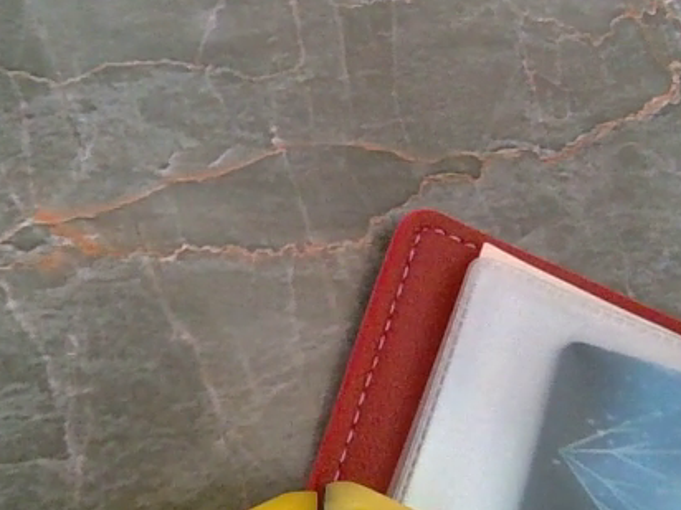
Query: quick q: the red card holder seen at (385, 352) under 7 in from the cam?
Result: yes
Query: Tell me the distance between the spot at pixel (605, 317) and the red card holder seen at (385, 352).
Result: 1.5 in
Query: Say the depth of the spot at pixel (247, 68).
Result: 4.1 in
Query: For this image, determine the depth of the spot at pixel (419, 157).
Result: 4.4 in
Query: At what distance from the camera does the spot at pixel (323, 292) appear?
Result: 4.0 in
